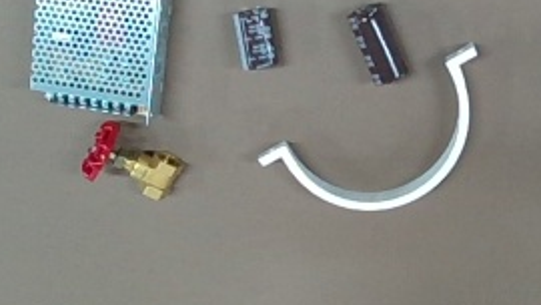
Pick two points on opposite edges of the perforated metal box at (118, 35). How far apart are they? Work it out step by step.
Physical size ≈ 10.4 cm
Endpoints: (35, 26), (165, 40)
Size in the image = sqrt((165 - 35)^2 + (40 - 26)^2) = 131 px
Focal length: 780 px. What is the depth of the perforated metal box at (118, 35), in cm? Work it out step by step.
Distance = focal length * physical size / size in the image = 780 * 10.4 / 131 = 61.9 cm
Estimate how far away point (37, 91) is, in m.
0.659
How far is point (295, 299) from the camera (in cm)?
68.2
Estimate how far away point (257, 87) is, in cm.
65.2
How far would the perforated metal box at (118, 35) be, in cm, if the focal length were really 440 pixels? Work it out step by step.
Distance = focal length * physical size / size in the image = 440 * 10.4 / 131 = 34.9 cm
